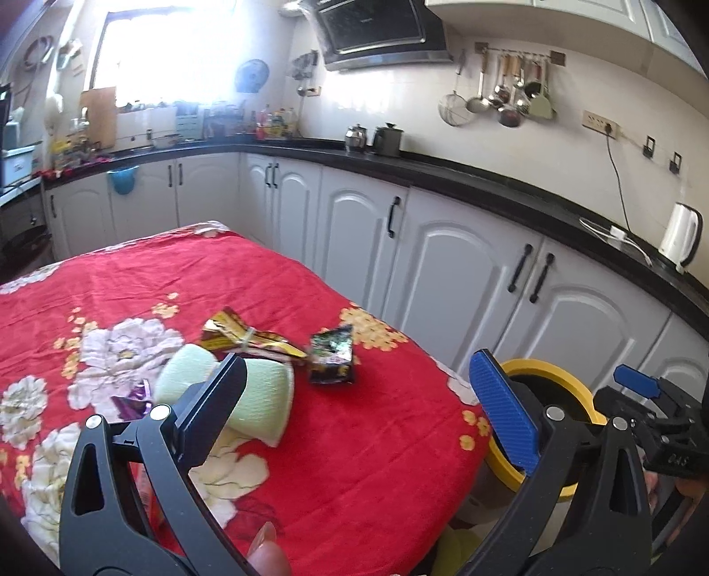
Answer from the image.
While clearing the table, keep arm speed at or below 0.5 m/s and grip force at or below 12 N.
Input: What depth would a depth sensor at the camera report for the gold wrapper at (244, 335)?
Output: 272 millimeters.
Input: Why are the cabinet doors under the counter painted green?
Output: The cabinet doors under the counter are white, not green.
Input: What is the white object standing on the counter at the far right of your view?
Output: An electric kettle
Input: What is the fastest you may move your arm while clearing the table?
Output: I may move my arm at up to 0.5 m/s.
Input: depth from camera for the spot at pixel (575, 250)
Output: 439 millimeters.
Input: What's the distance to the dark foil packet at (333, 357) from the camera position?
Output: 272 millimeters.
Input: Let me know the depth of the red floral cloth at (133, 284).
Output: 341 millimeters.
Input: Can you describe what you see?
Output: A kitchen with white cabinets and a dark countertop, and in front a table with a patterned cloth holding wrappers and a pale green rolled item.
